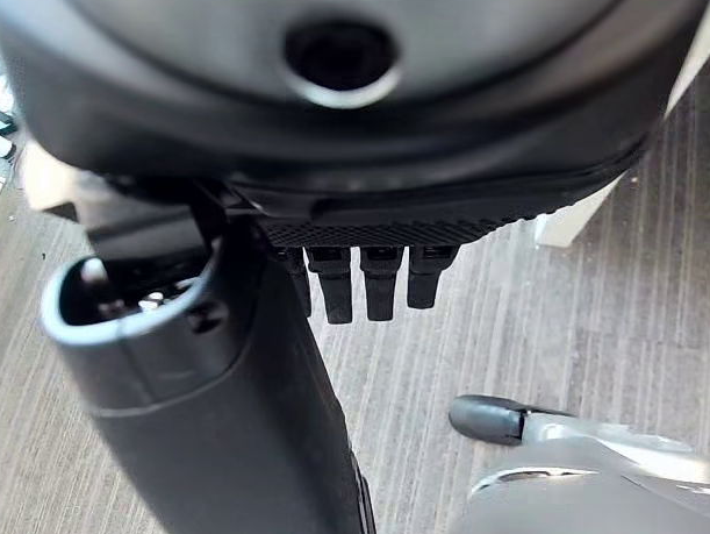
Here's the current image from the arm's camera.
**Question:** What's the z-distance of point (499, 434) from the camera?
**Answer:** 54.0 cm

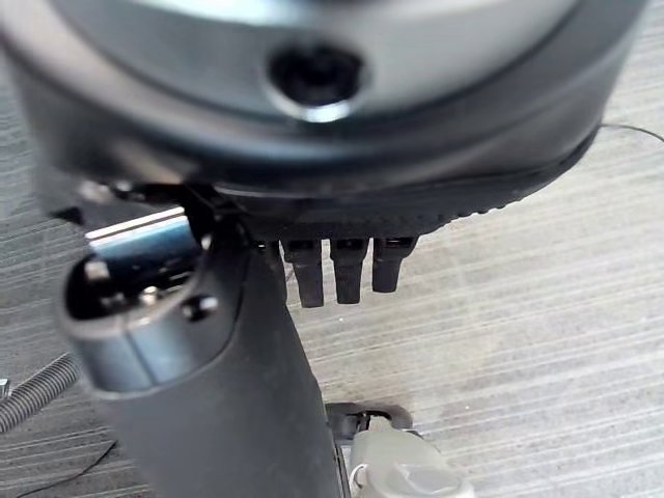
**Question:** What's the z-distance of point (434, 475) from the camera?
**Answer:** 29.5 cm

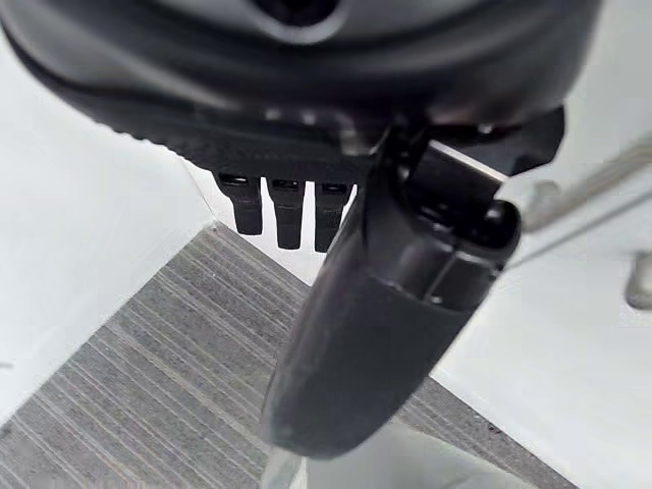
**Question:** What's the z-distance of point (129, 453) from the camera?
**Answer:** 51.8 cm

